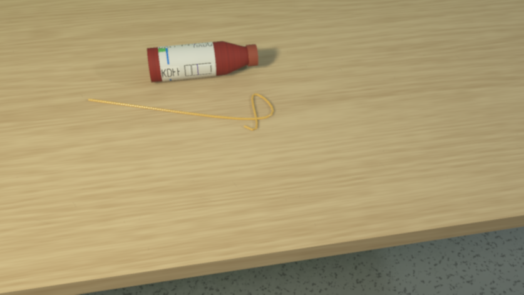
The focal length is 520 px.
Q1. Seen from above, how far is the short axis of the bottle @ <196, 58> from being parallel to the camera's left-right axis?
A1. 78 deg

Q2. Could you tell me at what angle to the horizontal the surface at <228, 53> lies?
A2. 41 deg

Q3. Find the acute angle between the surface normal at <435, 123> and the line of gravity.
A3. 0 deg

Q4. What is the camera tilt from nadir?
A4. 41 deg

